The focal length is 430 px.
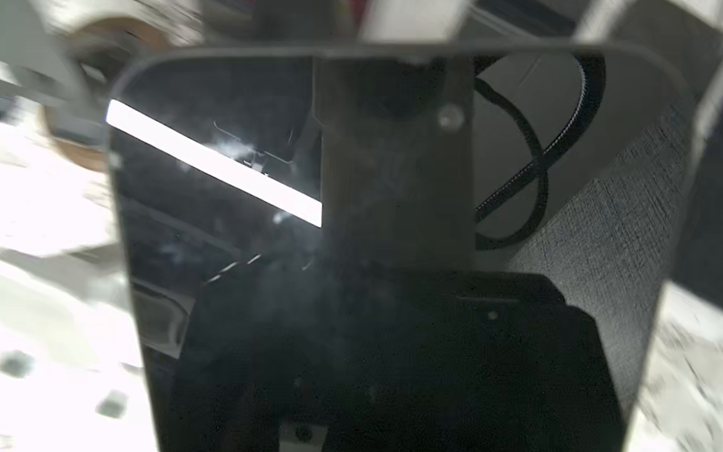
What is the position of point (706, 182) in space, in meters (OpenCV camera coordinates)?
(0.216, -0.026, 0.270)

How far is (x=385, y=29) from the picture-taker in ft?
0.906

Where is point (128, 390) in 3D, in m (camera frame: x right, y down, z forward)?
(-0.139, 0.092, 0.257)

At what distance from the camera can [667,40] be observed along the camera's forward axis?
0.271 meters

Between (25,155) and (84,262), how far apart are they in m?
0.075

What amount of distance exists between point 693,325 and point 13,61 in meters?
0.397

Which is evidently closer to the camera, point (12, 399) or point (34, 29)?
point (34, 29)

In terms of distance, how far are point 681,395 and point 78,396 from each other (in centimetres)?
37.0

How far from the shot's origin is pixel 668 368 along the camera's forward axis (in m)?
0.270

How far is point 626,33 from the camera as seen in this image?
0.272 meters

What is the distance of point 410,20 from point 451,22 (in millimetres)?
27

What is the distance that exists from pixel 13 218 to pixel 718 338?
1.464 feet

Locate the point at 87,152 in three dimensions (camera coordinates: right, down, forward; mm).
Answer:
(-169, -43, 262)

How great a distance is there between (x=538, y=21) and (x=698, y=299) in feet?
0.628

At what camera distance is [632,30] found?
0.272 meters

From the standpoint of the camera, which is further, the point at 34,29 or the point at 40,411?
the point at 40,411

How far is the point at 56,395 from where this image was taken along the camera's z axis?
0.261 meters

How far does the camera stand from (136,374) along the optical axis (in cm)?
25.6

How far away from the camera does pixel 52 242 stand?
26.6 centimetres

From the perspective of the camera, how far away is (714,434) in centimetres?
26.9
